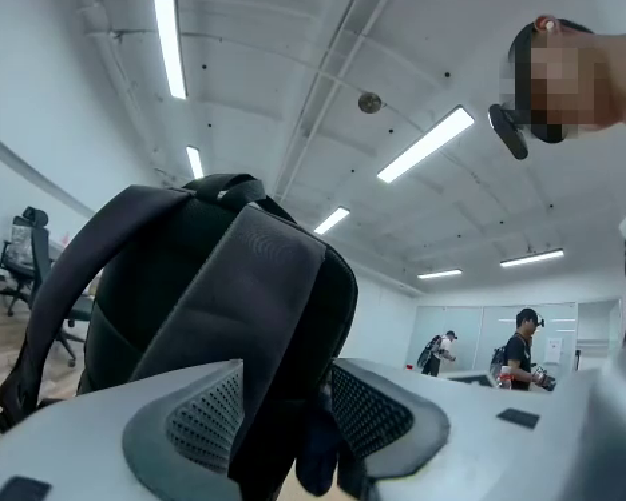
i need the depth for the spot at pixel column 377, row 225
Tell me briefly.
That's 4.87 m.
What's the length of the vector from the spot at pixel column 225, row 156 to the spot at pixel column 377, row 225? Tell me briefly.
Approximately 3.70 m.
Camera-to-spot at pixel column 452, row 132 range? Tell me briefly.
Looks like 1.52 m.
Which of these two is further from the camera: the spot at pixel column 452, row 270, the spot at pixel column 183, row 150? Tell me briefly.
It would be the spot at pixel column 452, row 270.
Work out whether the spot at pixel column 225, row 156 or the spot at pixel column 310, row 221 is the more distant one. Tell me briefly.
The spot at pixel column 310, row 221 is farther.
